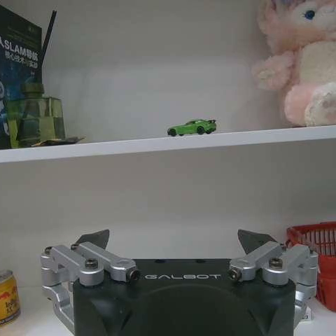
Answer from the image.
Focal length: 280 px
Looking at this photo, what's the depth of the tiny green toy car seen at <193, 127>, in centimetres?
44.4
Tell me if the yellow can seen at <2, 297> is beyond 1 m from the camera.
no
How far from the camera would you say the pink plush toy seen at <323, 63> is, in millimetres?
489
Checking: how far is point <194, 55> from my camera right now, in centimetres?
61.2
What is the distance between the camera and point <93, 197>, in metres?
0.647
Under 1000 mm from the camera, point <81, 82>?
yes
